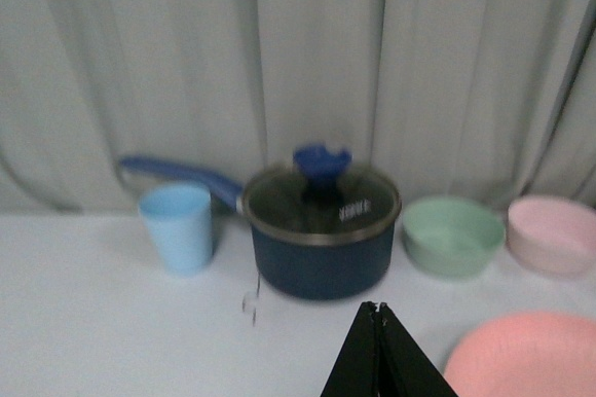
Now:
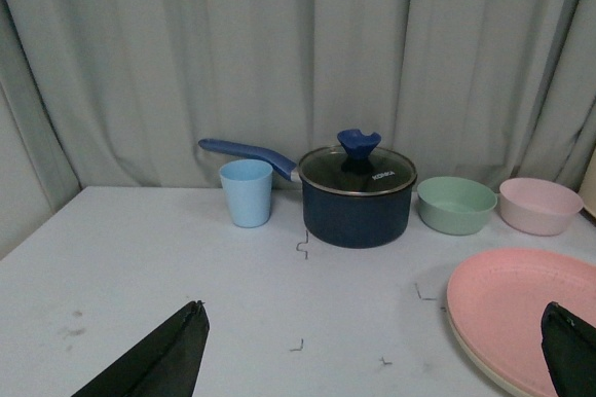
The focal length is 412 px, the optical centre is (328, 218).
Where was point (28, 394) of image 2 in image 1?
out of view
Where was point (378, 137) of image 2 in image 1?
[348, 156]
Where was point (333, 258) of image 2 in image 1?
[290, 321]
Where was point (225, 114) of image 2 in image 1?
[148, 123]
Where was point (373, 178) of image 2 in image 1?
[341, 211]
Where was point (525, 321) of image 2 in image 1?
out of view
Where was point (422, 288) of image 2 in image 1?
hidden
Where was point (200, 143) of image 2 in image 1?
[120, 163]
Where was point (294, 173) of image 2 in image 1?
[240, 203]
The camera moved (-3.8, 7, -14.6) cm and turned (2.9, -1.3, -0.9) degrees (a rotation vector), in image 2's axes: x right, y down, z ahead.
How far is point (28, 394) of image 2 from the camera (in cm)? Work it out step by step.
Same point in image 1: out of view, so can't triangulate
Depth ≈ 37.4 cm
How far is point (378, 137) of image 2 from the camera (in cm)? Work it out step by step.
Same point in image 1: (348, 156)
Lens distortion: small
Corrected for the turn = (348, 156) rotated by (-2.9, 1.3, 0.9) degrees = (358, 178)
Shift in y = 178 - 137 = 41 px
Pixels from centre = 178 - 218 = -40 px
Depth = (focal length * move down - pixels from centre * move ahead) / shift = (412 * 7 - (-40) * (-14.6)) / 41 = (2884 - 584) / 41 = 2300 / 41 = 56.1 cm
